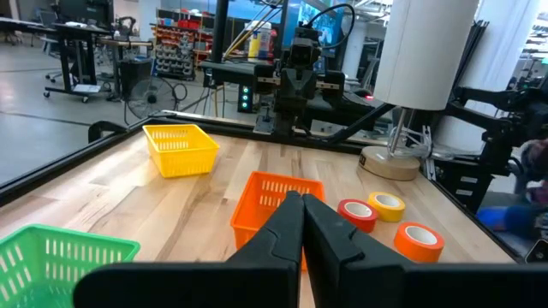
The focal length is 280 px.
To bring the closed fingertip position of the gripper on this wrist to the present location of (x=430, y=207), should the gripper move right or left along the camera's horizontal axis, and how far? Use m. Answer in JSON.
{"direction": "right", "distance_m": 0.295}

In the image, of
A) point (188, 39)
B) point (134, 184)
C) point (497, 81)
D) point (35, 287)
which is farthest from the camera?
point (188, 39)

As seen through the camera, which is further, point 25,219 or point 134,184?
point 134,184

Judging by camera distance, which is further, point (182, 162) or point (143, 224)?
point (182, 162)

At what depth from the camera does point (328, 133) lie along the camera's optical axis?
90.8 cm

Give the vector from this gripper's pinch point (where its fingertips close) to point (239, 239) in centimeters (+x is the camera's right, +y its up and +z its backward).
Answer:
(-5.5, -8.0, -22.2)

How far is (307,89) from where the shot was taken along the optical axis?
1.793 ft

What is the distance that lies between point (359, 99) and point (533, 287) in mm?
1038

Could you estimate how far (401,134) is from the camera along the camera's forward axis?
702mm

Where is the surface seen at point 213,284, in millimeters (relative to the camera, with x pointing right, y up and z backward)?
(-8, -17, -36)

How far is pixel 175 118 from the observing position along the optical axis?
81.7 cm

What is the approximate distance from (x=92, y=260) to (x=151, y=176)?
24.5cm

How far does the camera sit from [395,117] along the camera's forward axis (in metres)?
0.723

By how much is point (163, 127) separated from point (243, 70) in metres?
0.528

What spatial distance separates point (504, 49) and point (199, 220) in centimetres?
359.2

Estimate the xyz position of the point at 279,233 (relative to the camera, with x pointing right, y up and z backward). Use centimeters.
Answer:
(0.1, -2.0, -7.2)

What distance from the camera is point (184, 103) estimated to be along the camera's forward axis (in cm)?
316.2

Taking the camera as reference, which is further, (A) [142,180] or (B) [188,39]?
(B) [188,39]

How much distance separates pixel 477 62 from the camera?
119.82 inches

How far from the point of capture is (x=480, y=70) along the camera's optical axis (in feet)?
9.876

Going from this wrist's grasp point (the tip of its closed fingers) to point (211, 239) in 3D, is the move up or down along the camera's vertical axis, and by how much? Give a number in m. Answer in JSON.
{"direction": "down", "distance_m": 0.094}

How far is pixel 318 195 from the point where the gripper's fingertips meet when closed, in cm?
32.7

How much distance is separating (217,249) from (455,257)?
13.83 inches

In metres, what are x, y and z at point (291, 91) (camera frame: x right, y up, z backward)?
(0.030, 0.128, -0.547)

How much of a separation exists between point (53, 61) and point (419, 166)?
5.250 meters

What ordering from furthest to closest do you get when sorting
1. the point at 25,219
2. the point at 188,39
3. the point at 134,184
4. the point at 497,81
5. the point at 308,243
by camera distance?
1. the point at 188,39
2. the point at 497,81
3. the point at 134,184
4. the point at 25,219
5. the point at 308,243

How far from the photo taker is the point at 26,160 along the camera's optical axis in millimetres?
1713
